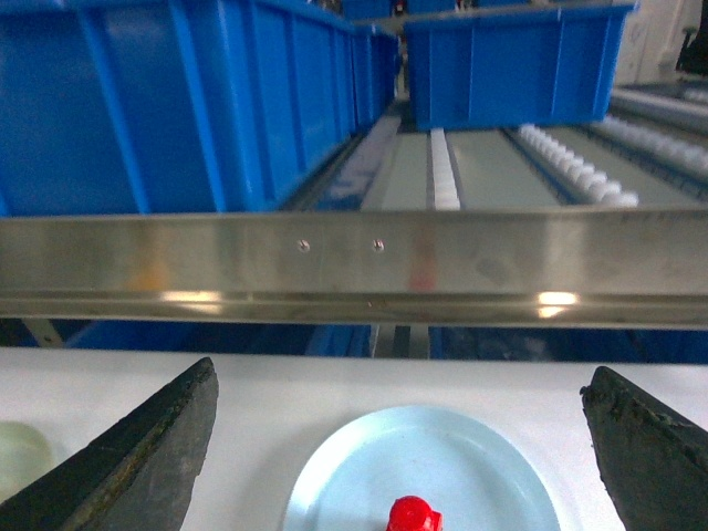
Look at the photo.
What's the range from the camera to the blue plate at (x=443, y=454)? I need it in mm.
353 mm.
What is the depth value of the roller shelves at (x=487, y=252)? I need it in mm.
335 mm.
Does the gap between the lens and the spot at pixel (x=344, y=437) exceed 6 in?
Yes.
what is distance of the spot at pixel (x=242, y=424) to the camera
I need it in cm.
39.6 cm.
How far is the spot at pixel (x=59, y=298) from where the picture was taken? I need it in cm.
40.3 cm.
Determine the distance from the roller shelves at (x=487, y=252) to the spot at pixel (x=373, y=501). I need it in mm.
206 mm.
